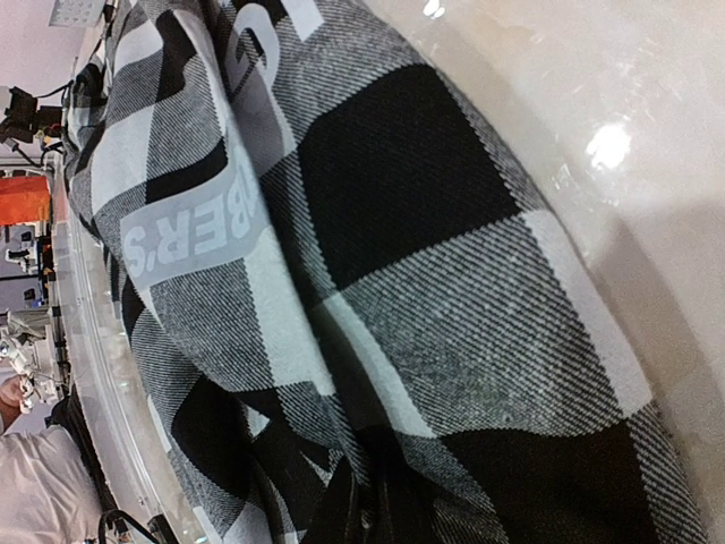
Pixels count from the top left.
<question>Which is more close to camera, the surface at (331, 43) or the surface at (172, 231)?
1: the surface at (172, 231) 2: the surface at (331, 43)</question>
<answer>2</answer>
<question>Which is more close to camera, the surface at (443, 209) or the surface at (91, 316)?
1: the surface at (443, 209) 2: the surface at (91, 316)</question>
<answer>1</answer>
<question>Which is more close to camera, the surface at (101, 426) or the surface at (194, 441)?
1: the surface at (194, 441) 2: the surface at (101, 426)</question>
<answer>1</answer>
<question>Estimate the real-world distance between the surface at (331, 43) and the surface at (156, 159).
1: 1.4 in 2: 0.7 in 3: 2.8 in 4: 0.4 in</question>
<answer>3</answer>
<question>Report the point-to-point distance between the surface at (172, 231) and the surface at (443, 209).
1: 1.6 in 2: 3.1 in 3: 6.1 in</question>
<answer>2</answer>
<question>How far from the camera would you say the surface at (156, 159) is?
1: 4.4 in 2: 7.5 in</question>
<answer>1</answer>
